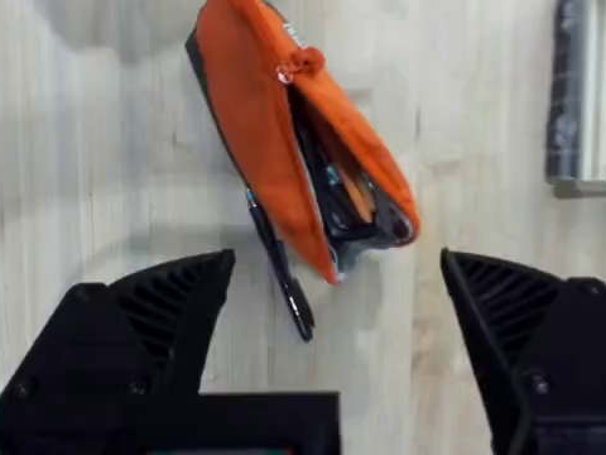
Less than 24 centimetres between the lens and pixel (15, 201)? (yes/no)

No

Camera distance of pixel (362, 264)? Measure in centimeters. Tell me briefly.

The camera sees pixel (362, 264) at a depth of 42.1 centimetres.

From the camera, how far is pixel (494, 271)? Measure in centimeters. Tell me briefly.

Measured from the camera, pixel (494, 271) is 17.1 centimetres away.

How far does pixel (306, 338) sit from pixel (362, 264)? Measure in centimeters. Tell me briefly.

The Euclidean distance from pixel (362, 264) to pixel (306, 338) measures 8.3 centimetres.

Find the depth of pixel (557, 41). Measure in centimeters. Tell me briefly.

The scene depth at pixel (557, 41) is 42.6 centimetres.

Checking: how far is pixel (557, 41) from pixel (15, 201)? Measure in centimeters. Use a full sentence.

A string stretched from pixel (557, 41) to pixel (15, 201) would measure 49.3 centimetres.

